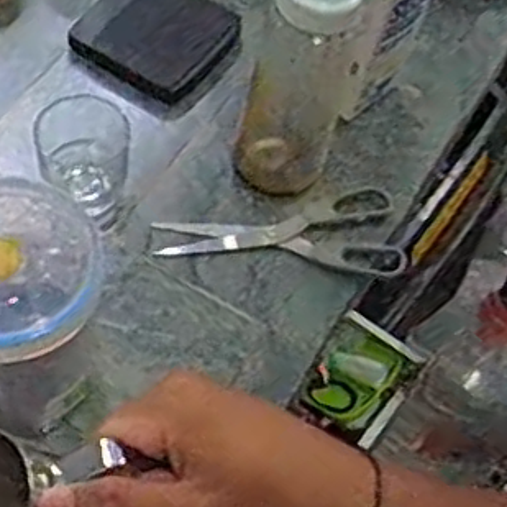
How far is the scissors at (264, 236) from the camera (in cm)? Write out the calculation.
Opposite edges: (152, 250), (404, 250)
Real size parallel to the image plane ≈ 20.1 cm
Size in the image = 404 - 152 = 252 px
Focal length ≈ 920 px
Depth = focal length · real size / size in the image = 920 · 20.1 / 252 = 73.4 cm
